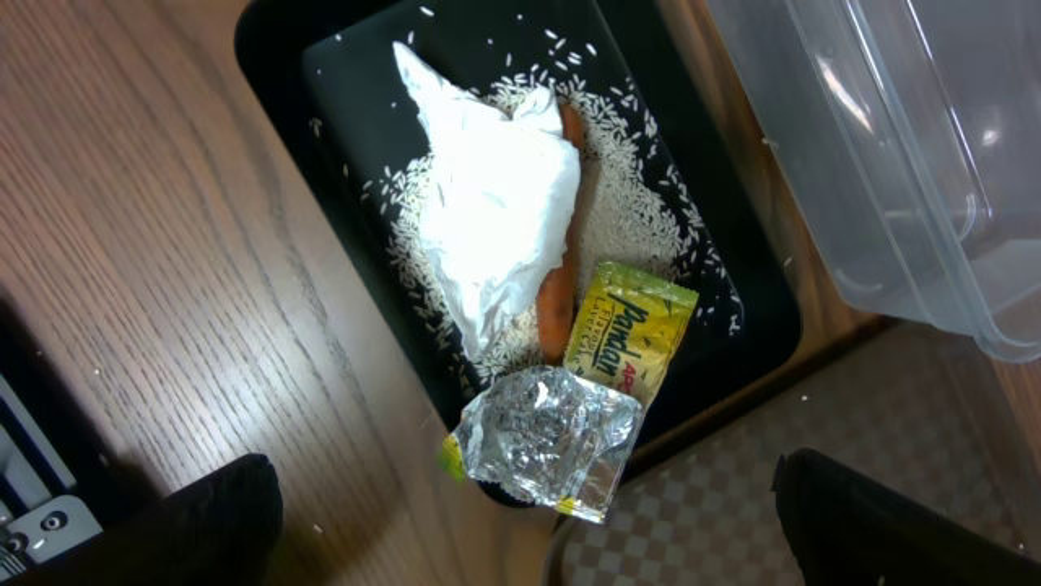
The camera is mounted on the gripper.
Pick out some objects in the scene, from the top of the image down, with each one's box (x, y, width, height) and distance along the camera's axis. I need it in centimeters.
1. clear plastic container: [709, 0, 332, 361], 20.9 cm
2. black tray: [236, 0, 564, 443], 27.0 cm
3. white crumpled tissue: [394, 42, 187, 318], 25.0 cm
4. orange carrot: [537, 104, 47, 261], 27.4 cm
5. yellow snack wrapper: [564, 262, 134, 147], 27.4 cm
6. black tray: [0, 290, 159, 239], 27.0 cm
7. brown checkered mat: [561, 340, 459, 246], 31.4 cm
8. crumpled aluminum foil: [452, 366, 190, 157], 25.8 cm

